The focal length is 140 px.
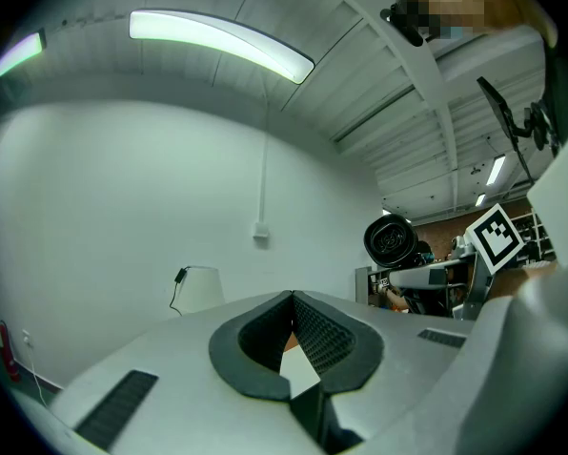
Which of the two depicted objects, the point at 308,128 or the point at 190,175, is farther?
the point at 308,128

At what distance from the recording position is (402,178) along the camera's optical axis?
2301mm

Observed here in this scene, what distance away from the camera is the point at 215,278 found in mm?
574

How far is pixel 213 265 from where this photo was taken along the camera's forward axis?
74.1 cm

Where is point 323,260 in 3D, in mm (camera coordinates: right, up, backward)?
(323, -277, -1139)

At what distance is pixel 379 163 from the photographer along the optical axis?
77.85 inches

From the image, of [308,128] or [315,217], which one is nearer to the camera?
[315,217]

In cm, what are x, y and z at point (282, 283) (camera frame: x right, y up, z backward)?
(-1.1, -37.6, -92.5)

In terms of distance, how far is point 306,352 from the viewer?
0.280ft

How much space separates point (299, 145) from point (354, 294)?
156.0 cm

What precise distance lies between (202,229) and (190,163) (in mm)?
420

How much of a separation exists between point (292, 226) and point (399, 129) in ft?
6.075

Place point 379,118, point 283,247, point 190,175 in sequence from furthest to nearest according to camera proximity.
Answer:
1. point 379,118
2. point 283,247
3. point 190,175

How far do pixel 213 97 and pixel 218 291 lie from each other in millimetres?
1421

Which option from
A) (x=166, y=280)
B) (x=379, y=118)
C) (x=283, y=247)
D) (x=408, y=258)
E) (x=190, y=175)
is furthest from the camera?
(x=379, y=118)

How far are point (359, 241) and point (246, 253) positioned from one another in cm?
122.1

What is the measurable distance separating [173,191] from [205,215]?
0.231 m

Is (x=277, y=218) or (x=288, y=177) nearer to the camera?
(x=277, y=218)

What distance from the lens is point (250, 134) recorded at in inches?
39.12

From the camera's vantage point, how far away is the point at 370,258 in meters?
1.524

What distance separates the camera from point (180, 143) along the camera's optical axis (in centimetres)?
72.8

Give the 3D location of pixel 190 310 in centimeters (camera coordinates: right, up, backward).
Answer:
(-36.4, -32.3, -46.3)

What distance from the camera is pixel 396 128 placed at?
1245 mm
